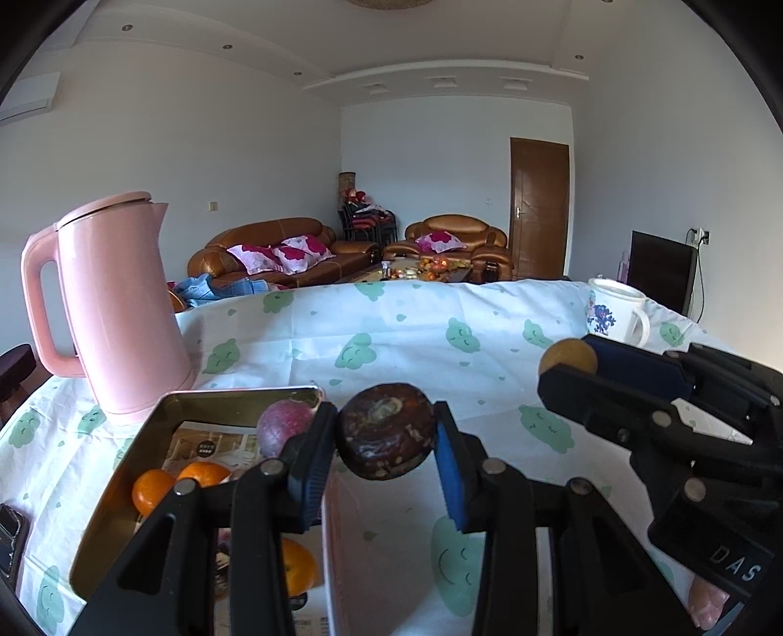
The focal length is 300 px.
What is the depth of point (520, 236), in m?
3.809
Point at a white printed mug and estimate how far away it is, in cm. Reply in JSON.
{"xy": [615, 310], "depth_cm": 32.2}
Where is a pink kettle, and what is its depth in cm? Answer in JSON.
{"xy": [131, 358], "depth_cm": 22.0}
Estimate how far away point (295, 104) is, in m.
2.969
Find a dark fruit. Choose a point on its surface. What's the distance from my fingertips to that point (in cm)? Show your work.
Where the fingertips would meet: at (382, 412), depth ≈ 13.1 cm
Dark fruit: at (387, 427), depth ≈ 9.8 cm
Ahead = object depth - fingertip depth = 9.8 - 13.1 = -3.3 cm
Right of the fingertips ≈ 0.2 cm
Down from the fingertips ≈ -0.3 cm
Total distance = sqrt(ahead^2 + right^2 + down^2) = sqrt((-3.3)^2 + 0.2^2 + (-0.3)^2) = 3.3 cm
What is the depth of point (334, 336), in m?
0.383
